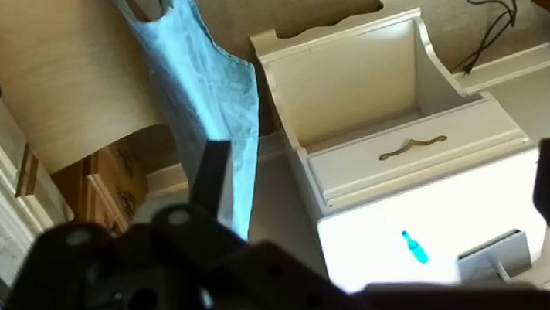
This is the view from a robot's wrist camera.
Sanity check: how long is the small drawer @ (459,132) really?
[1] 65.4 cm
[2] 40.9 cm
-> [2] 40.9 cm
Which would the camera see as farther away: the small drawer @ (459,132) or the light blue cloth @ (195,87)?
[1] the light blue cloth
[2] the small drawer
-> [2] the small drawer
